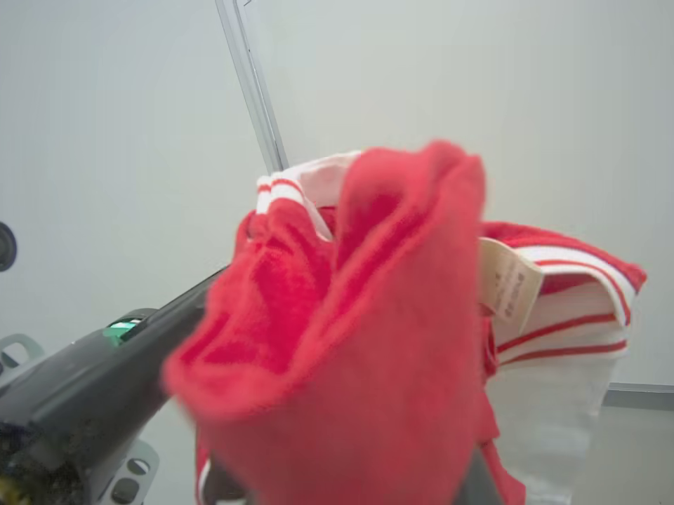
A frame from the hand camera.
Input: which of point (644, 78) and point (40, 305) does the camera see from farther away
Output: Point (40, 305) lies farther out.
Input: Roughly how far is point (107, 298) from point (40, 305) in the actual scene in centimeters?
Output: Somewhere around 14.3 cm.
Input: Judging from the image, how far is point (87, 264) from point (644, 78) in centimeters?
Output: ~122.8 cm
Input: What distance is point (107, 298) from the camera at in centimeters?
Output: The depth is 85.4 cm.
